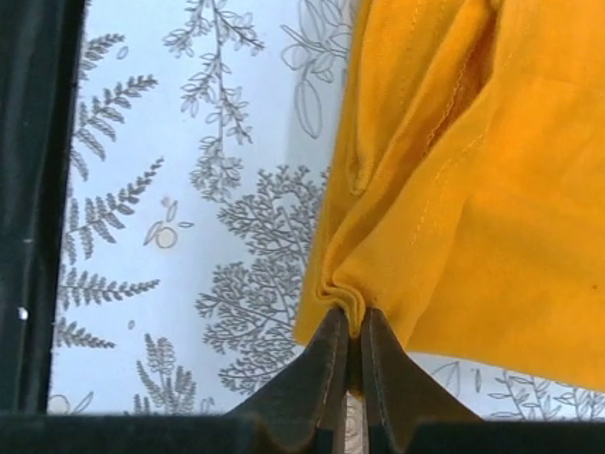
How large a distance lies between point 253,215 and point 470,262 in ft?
0.251

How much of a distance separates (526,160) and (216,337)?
0.402 ft

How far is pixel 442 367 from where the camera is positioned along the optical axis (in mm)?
185

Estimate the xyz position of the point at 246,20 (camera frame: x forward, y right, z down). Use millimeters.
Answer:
(201, -19, -72)

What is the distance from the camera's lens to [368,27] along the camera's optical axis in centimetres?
18.2

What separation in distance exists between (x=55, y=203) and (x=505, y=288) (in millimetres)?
162

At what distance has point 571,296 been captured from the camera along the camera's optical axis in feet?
0.566

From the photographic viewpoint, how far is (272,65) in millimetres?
198

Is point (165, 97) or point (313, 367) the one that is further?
point (165, 97)

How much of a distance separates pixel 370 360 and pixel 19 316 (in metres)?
0.158

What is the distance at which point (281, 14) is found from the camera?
19.9 centimetres

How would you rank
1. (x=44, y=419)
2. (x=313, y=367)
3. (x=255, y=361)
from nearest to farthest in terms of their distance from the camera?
(x=44, y=419)
(x=313, y=367)
(x=255, y=361)

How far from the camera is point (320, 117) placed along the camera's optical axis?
0.195m

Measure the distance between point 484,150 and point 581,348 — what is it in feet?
0.239

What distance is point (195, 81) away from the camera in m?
0.203

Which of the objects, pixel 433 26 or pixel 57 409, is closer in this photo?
pixel 433 26

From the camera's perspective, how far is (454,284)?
178 mm

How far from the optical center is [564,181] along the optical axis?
175 mm

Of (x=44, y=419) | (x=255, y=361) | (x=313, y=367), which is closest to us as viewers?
(x=44, y=419)

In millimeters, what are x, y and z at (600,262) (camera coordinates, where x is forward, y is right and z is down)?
(171, 97, 12)

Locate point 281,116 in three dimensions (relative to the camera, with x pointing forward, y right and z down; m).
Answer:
(0.197, -0.007, -0.038)

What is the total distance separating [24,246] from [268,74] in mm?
109

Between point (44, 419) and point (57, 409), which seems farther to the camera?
point (57, 409)
